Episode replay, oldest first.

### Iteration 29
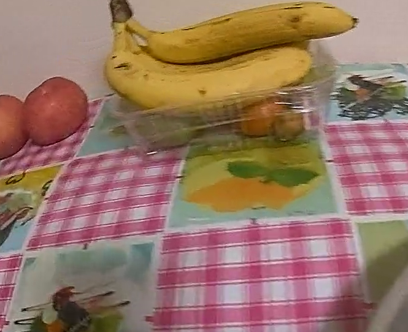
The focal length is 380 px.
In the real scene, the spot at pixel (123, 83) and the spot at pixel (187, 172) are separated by 3.6 inches, point to point.
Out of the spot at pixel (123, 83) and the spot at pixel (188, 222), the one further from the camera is the spot at pixel (123, 83).

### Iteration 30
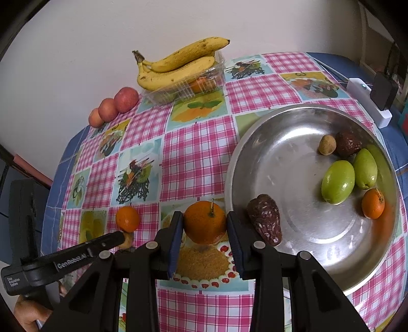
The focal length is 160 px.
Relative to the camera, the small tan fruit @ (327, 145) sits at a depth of 5.8 inches.
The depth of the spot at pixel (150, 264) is 2.5 inches.
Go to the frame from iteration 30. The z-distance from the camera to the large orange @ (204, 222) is 4.2 inches.
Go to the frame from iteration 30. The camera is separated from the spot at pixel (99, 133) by 16.6 inches.
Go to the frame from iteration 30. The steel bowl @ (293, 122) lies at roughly 7.0 inches from the camera.
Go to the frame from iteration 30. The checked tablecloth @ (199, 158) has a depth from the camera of 9.0 inches.
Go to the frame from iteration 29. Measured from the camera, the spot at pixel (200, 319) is 7.9 inches away.
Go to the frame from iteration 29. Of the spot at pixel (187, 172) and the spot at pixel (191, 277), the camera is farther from the spot at pixel (187, 172).
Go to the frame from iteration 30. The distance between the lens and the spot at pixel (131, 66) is 14.0 inches.
